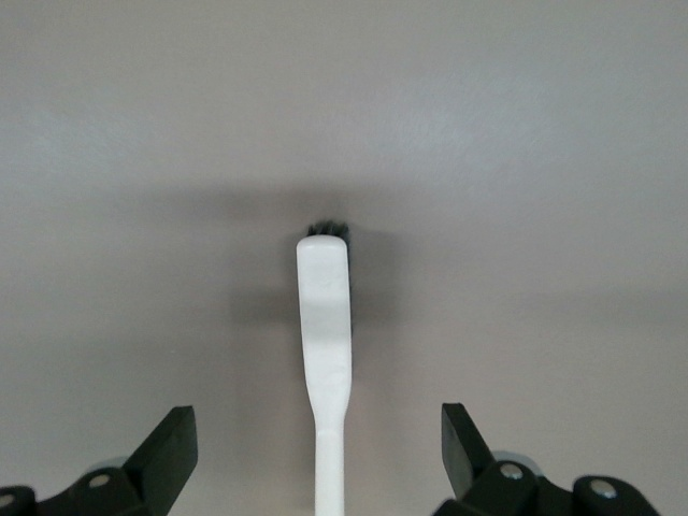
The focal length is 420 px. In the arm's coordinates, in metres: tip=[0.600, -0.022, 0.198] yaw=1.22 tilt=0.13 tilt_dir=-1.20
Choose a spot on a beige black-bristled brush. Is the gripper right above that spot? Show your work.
Beige black-bristled brush: at (325, 323)
Going straight down, the gripper lands at: (350, 298)
Gap right in the picture: about -0.019 m
Gap up in the picture: about -0.016 m
Picture right, in the arm's axes = (cos(yaw), sin(yaw)) = (cos(1.22), sin(1.22)) = (0.344, 0.939)
Picture up, in the arm's axes = (-sin(yaw), cos(yaw)) = (-0.939, 0.344)
Move = gap right * picture right + gap up * picture up = -0.019 * (0.344, 0.939) + (-0.016) * (-0.939, 0.344) = (0.008, -0.023) m
Goal = tip + move = (0.600, -0.022) + (0.008, -0.023) = (0.608, -0.045) m
Distance to move = sqrt(0.008^2 + (-0.023)^2) = 0.024 m
Lined up (within 0.02 m)? 0.024 >= 0.02, so no
